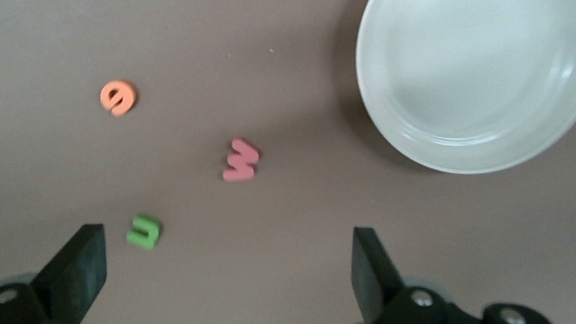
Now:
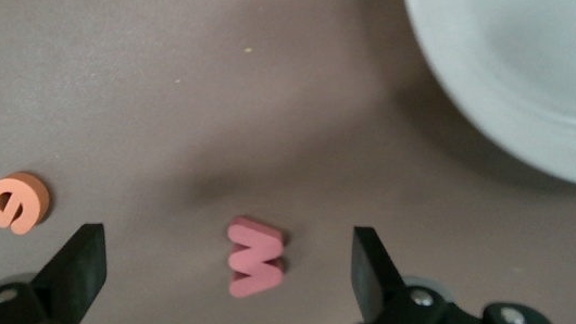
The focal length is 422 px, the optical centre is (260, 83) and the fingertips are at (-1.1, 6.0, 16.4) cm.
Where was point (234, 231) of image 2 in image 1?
[235, 143]
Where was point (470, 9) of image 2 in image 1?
[388, 71]
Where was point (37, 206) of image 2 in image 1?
[130, 102]
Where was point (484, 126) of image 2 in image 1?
[382, 132]
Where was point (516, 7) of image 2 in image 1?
[411, 76]
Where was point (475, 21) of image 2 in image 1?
[389, 79]
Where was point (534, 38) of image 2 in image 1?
[418, 93]
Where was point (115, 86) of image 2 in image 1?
[191, 49]
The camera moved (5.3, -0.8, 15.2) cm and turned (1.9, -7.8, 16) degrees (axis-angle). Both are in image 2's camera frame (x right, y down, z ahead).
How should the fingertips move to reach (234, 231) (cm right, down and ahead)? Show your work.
Match in image 1: (235, 143)
Lens distortion: small
With the camera's turn undone = (235, 143) rotated by (-1.9, 7.8, -16) degrees = (311, 154)
Shift in x = 311 − 234 = 77 px
Pixels from centre = 311 − 260 = 51 px
Depth = (focal length × move right − pixels from centre × move ahead) / shift = (422 × 5.3 − 51 × 15.2) / 77 = (2236.6 − 775.2) / 77 = 1461.4 / 77 = 19.0 cm
Right of the camera = (x − centre x) × depth / focal length = (234 − 260) × 19.0 / 422 = -1.2 cm
Down from the camera = (y − centre y) × depth / focal length = (231 − 83) × 19.0 / 422 = 6.7 cm
Offset = (right, down, depth) − fingertips = (-1.2, 6.7, 19.0) − (-1.1, 6.0, 16.4) = (-0.1, 0.7, 2.6) cm
Would closing now pinch that exact spot? no
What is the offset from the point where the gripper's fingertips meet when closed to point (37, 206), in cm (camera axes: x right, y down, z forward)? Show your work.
Match in image 1: (130, 102)
Lens distortion: small
With the camera's turn undone = (130, 102) rotated by (-1.9, 7.8, -16) degrees = (201, 141)
Shift in x = 201 − 37 = 164 px
Pixels from centre = 201 − 260 = -59 px
Depth = (focal length × move right − pixels from centre × move ahead) / shift = (422 × 5.3 − (-59) × 15.2) / 164 = (2236.6 − (-896.8)) / 164 = 3133.4 / 164 = 19.1 cm
Right of the camera = (x − centre x) × depth / focal length = (37 − 260) × 19.1 / 422 = -10.1 cm
Down from the camera = (y − centre y) × depth / focal length = (206 − 83) × 19.1 / 422 = 5.6 cm
Offset = (right, down, depth) − fingertips = (-10.1, 5.6, 19.1) − (-1.1, 6.0, 16.4) = (-9.0, -0.4, 2.7) cm
Would closing now pinch that exact spot? no
